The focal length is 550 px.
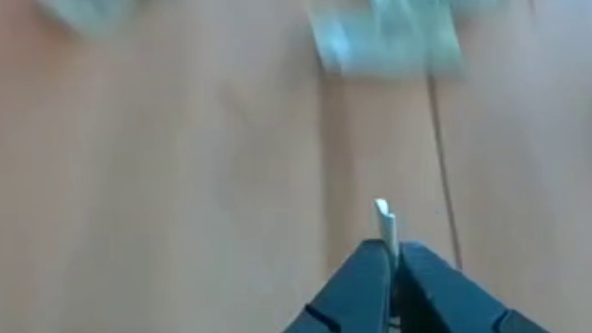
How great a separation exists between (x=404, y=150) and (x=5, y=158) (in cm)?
13.5

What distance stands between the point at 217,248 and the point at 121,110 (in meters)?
0.063

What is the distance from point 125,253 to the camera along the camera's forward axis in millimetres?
176

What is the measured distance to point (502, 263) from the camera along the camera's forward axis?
179 millimetres

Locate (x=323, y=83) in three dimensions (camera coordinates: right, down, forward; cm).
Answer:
(1.1, -3.2, 21.2)

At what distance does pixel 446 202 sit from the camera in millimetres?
189

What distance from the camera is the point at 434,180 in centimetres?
19.3

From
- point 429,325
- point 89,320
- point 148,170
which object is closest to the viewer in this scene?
point 429,325

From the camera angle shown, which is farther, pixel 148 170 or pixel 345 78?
pixel 345 78

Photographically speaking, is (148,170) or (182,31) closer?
(148,170)

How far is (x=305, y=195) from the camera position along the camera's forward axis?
18.8cm

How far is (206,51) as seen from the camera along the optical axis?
216 millimetres

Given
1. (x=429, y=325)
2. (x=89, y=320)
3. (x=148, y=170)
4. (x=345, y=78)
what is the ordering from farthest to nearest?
(x=345, y=78) > (x=148, y=170) > (x=89, y=320) > (x=429, y=325)

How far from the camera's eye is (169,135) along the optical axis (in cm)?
19.7

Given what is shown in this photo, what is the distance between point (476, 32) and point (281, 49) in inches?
3.30

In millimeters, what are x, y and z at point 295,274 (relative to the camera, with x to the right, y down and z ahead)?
(0, 34, 174)

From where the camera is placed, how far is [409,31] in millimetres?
221

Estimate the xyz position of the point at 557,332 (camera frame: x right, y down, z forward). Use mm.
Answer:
(85, 54, 169)

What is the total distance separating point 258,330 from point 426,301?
9.5 cm

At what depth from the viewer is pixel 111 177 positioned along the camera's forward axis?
0.188 metres

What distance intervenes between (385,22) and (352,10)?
0.018m

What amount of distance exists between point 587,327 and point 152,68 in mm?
178

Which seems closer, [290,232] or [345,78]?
[290,232]
